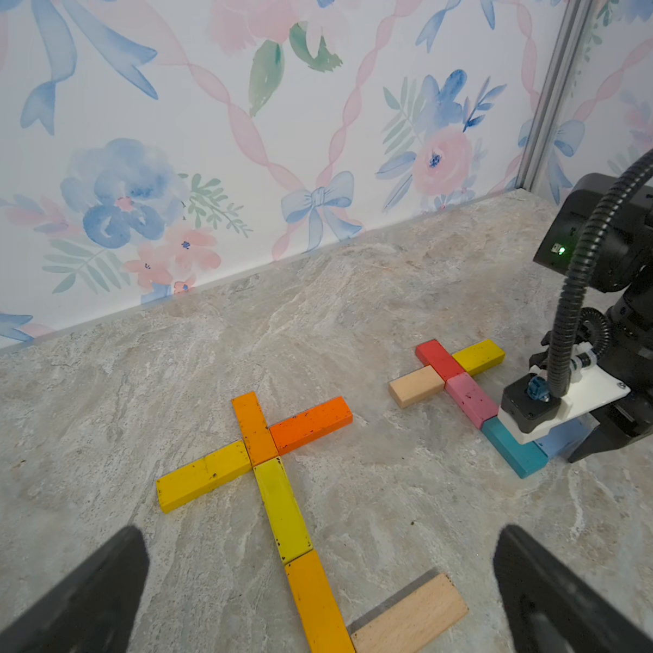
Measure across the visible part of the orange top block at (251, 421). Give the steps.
True size: about 8.0 cm
Opposite edges: (243, 395), (265, 461)
Size in the image = sqrt((265 - 243)^2 + (461 - 395)^2) = 70 px
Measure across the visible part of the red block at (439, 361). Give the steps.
True size: about 5.5 cm
Opposite edges: (422, 344), (453, 376)
Size in the image = sqrt((453 - 422)^2 + (376 - 344)^2) = 45 px
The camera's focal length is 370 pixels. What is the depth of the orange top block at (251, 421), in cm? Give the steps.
Depth = focal length * true size / size in the image = 370 * 8.0 / 70 = 42.3 cm
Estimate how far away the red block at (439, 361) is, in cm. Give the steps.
Depth = focal length * true size / size in the image = 370 * 5.5 / 45 = 45.2 cm
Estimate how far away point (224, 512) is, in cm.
35.0
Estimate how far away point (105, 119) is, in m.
0.457
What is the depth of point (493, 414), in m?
0.395
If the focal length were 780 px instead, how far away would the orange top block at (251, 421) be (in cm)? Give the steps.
Depth = focal length * true size / size in the image = 780 * 8.0 / 70 = 89.1 cm
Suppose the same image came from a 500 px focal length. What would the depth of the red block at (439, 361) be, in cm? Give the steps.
Depth = focal length * true size / size in the image = 500 * 5.5 / 45 = 61.1 cm
